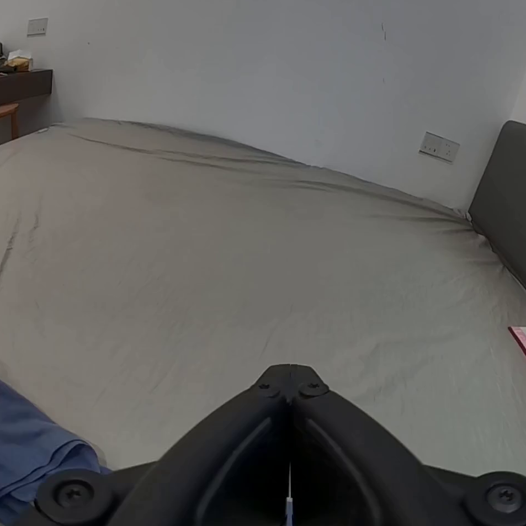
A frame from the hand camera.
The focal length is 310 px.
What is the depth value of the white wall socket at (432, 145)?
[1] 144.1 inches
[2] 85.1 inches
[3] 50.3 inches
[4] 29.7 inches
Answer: 3
